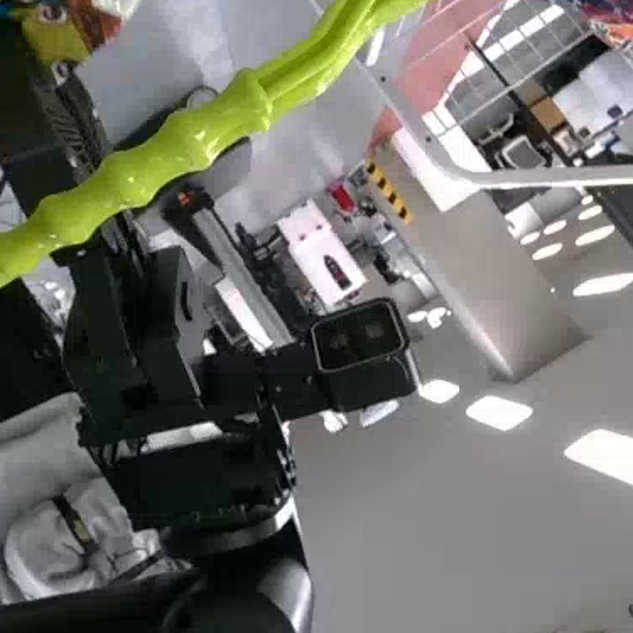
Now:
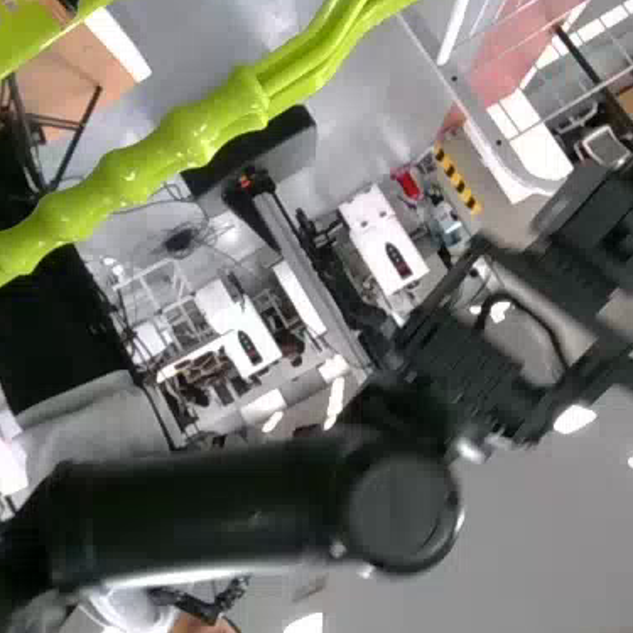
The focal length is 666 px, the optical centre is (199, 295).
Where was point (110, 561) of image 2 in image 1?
moved
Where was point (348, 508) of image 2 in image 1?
moved
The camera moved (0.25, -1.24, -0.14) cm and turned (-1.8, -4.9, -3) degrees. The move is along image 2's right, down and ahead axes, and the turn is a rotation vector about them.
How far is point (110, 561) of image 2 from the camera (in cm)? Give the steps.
Same point in image 1: it moved, so can't triangulate
Estimated depth: about 38.6 cm
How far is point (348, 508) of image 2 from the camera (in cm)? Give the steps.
Same point in image 1: it moved, so can't triangulate
Estimated depth: about 36.5 cm
